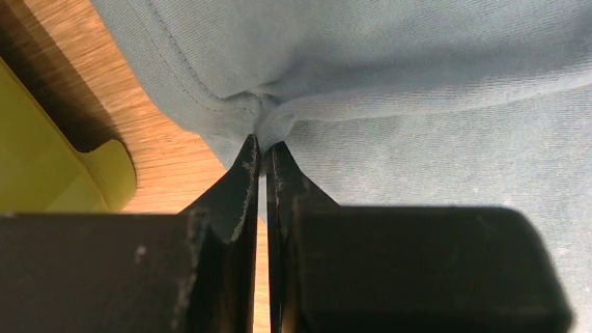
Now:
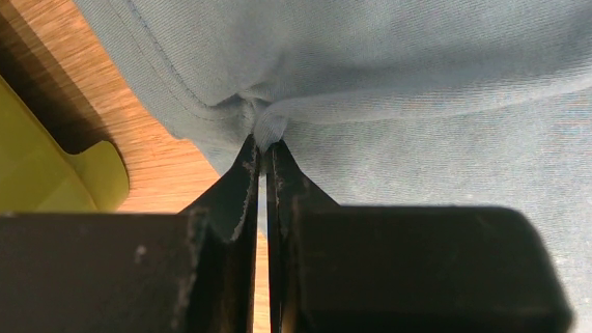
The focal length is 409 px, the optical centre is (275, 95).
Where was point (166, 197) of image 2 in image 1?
[173, 196]
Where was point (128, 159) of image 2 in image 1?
[136, 158]
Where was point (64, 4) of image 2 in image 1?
[79, 4]
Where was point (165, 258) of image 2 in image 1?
on the gripper
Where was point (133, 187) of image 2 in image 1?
[140, 186]
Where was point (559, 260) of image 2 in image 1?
[561, 251]
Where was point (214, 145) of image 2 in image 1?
[224, 141]
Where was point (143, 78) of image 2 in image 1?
[157, 76]
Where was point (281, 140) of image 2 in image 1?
moved
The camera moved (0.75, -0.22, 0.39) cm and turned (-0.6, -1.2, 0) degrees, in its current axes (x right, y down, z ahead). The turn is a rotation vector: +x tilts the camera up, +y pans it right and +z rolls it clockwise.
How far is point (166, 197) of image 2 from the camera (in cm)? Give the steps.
In image 1: (173, 196)
Lens distortion: small
Corrected for the turn = (173, 196) rotated by (0.6, 1.2, 0) degrees = (182, 191)
Parallax in x = 182 - 166 = 16 px
Pixels from centre = 182 - 275 = -93 px
Depth = (focal length * move right - pixels from centre * move ahead) / parallax = (409 * 0.75 - (-93) * 0.39) / 16 = (306.75 - (-36.27)) / 16 = 343.02 / 16 = 21.4 cm
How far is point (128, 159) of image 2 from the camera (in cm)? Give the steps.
In image 1: (136, 158)
Lens distortion: small
Corrected for the turn = (136, 158) rotated by (0.6, 1.2, 0) degrees = (146, 153)
Parallax in x = 146 - 128 = 18 px
Pixels from centre = 146 - 275 = -129 px
Depth = (focal length * move right - pixels from centre * move ahead) / parallax = (409 * 0.75 - (-129) * 0.39) / 18 = (306.75 - (-50.31)) / 18 = 357.06 / 18 = 19.8 cm
